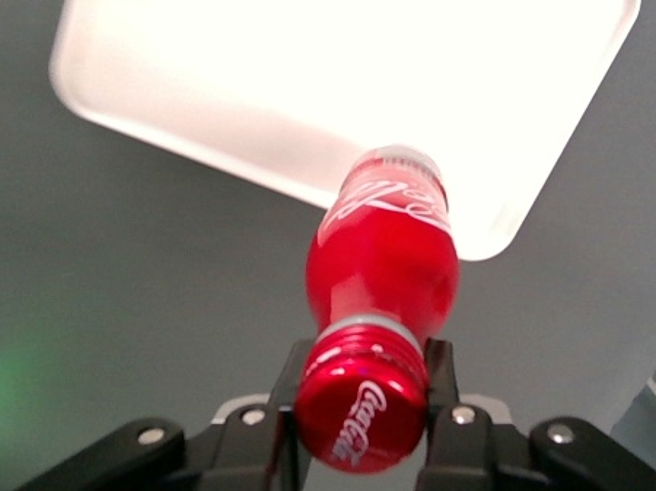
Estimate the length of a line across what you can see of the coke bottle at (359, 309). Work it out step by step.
True size ≈ 4.2 cm
Opposite edges: (311, 306), (446, 316)
Apparent size = sqrt((446 - 311)^2 + (316 - 306)^2) = 135 px
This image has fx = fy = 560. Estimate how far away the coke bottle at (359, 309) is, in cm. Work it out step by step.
Distance from the camera = focal length * true size / apparent size = 560 * 4.2 / 135 = 17.4 cm
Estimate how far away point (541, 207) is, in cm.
46.3
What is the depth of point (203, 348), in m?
0.475
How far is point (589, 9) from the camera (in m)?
0.409
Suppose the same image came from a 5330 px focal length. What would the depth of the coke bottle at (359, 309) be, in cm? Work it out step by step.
Distance from the camera = focal length * true size / apparent size = 5330 * 4.2 / 135 = 165.8 cm
